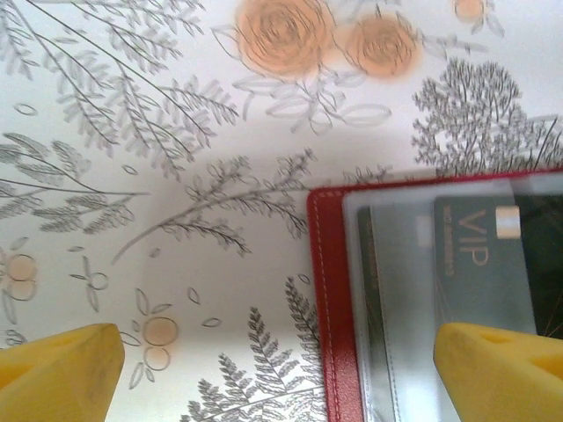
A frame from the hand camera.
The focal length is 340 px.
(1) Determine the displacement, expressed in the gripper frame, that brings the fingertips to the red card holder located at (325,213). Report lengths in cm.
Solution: 1.4cm to the right, 1.3cm up and 5.1cm forward.
